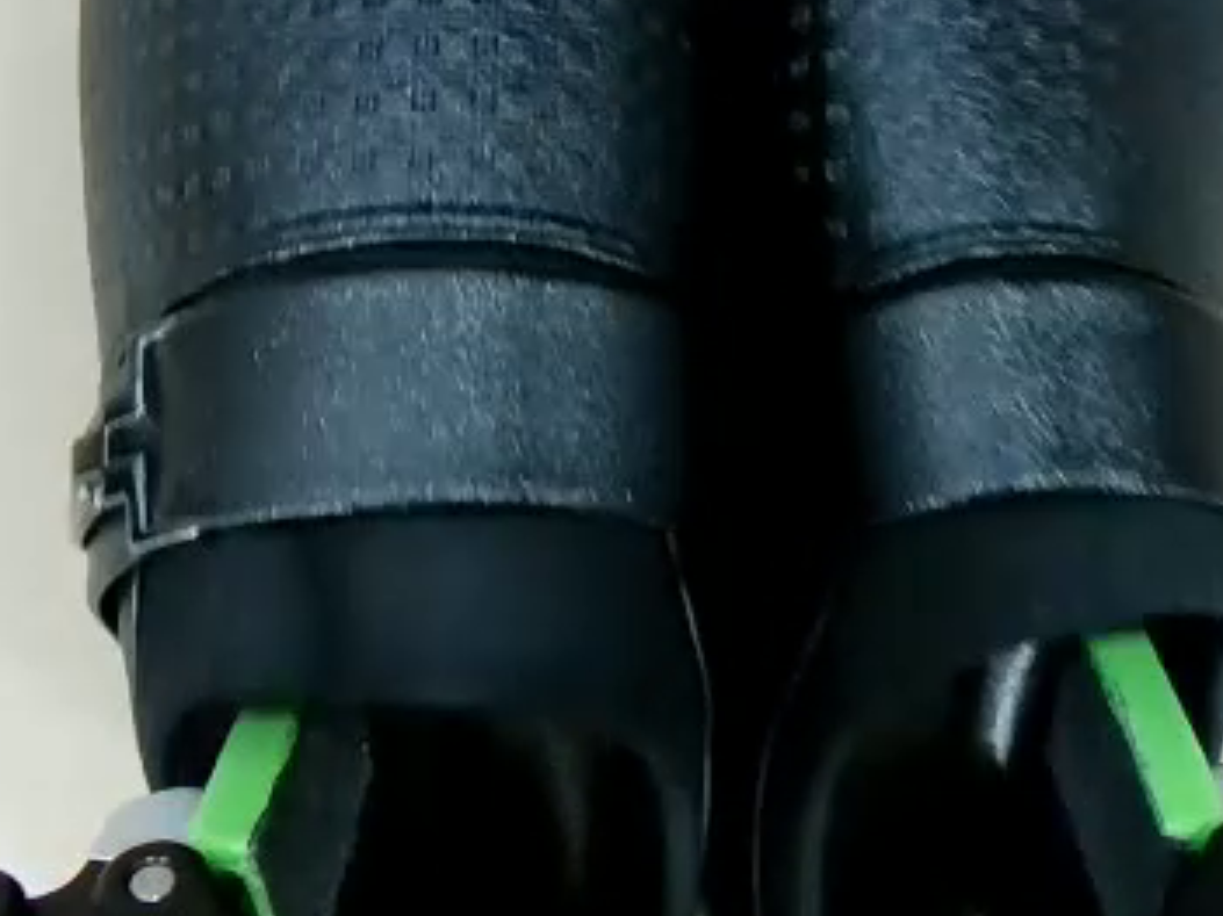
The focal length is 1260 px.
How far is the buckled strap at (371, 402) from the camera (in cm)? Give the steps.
True size ≈ 2.3 cm
Endpoints: (355, 273), (385, 508)
Size in the image = √((385 - 355)² + (508 - 273)²) = 237 px
Depth = focal length × true size / size in the image = 1260 × 2.3 / 237 = 12.2 cm
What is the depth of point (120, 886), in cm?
8.8
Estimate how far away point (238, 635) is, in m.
0.111
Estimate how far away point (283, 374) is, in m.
0.116
